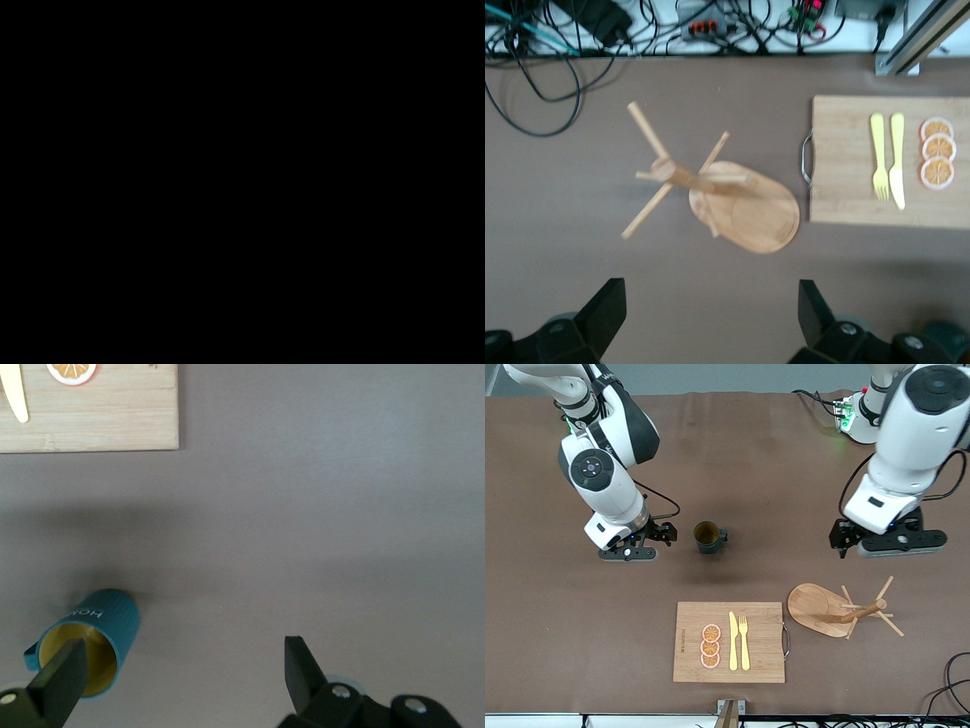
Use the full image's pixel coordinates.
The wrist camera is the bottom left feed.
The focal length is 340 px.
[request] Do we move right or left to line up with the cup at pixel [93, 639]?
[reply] left
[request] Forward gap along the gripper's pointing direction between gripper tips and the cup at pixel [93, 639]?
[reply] 0.214 m
